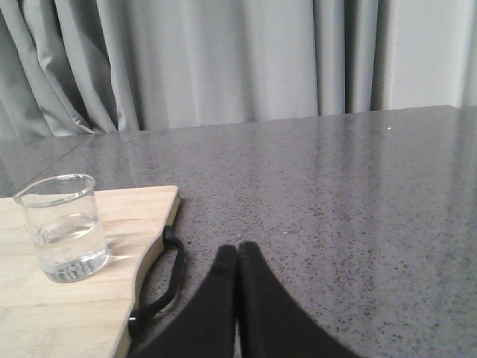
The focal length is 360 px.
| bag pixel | not in this picture |
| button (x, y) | no button visible |
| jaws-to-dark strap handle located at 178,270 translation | 4.4 centimeters left, 8.9 centimeters down, 12.5 centimeters forward |
